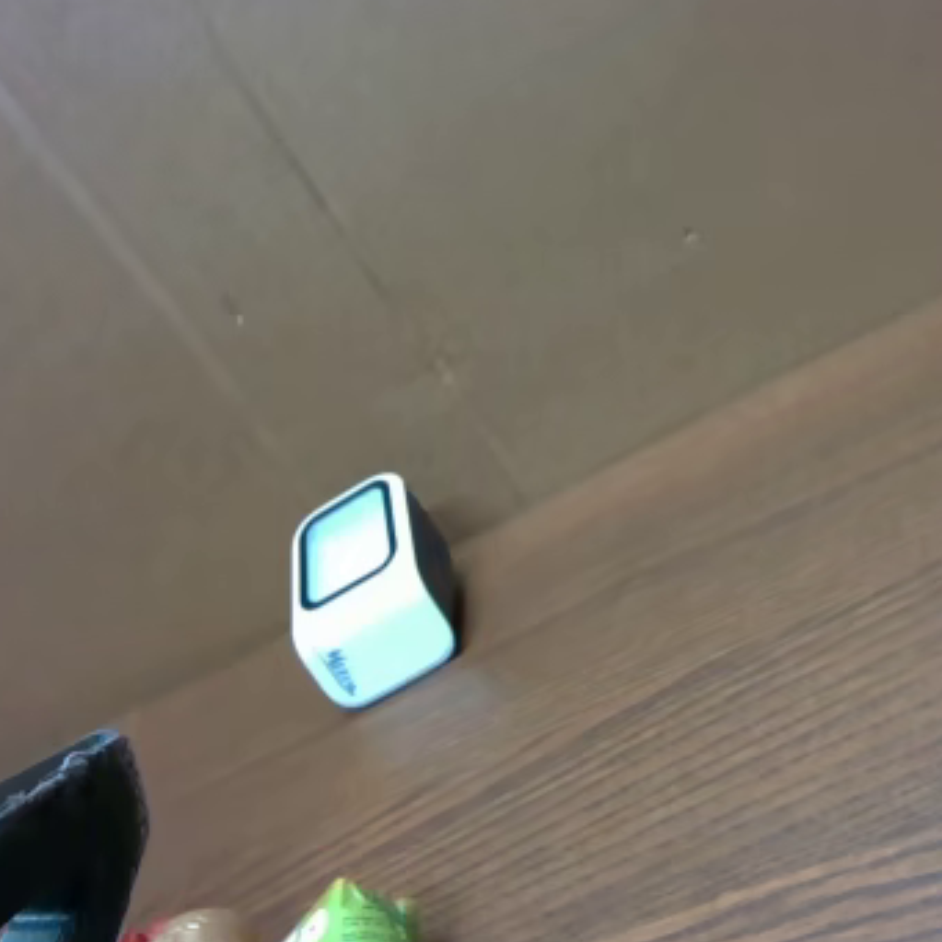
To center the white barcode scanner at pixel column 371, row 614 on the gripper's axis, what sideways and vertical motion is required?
4.8 inches left and 9.1 inches down
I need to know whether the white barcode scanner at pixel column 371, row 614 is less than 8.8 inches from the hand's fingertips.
no
